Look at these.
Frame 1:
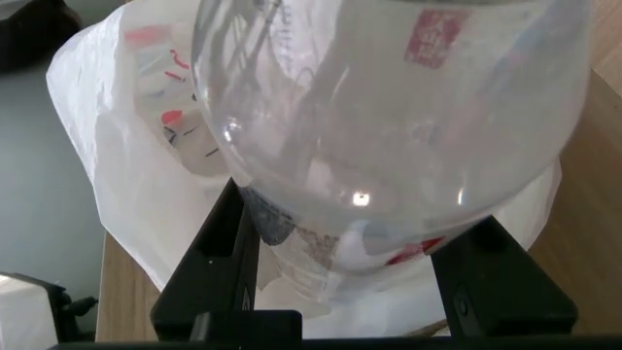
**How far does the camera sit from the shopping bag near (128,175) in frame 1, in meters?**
approximately 0.131 m

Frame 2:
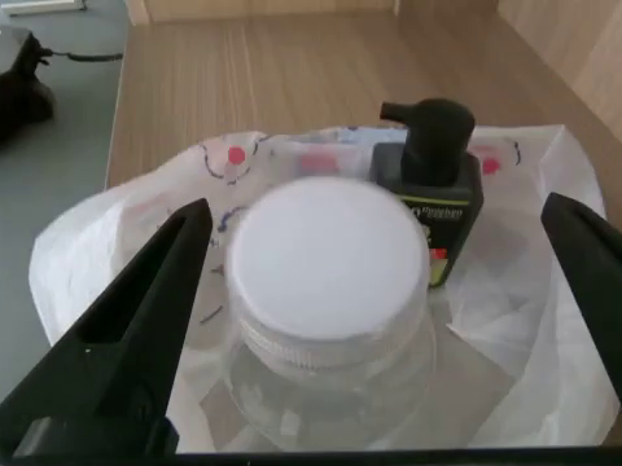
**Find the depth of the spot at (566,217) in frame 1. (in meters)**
approximately 0.247 m

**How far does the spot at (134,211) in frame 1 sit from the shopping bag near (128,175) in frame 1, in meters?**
approximately 0.016 m

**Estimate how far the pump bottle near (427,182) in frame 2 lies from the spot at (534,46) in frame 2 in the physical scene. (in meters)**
approximately 0.427 m

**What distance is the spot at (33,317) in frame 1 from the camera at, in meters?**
approximately 0.614 m

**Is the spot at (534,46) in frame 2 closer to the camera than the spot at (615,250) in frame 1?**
no

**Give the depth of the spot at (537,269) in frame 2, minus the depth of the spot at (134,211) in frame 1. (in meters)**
0.128 m

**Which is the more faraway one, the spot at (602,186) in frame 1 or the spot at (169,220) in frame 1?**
the spot at (602,186) in frame 1

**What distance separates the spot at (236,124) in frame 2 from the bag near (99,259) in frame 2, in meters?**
approximately 0.271 m

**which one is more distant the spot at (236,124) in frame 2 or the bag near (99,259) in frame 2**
the spot at (236,124) in frame 2

